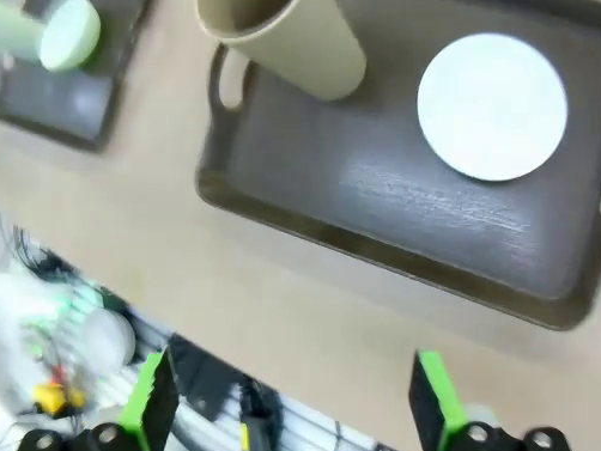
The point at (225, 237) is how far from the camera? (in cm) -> About 45.5 centimetres
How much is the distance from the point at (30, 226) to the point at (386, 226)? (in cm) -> About 57.1 centimetres
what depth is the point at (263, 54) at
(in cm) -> About 27.7 centimetres
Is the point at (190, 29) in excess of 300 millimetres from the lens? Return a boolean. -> True
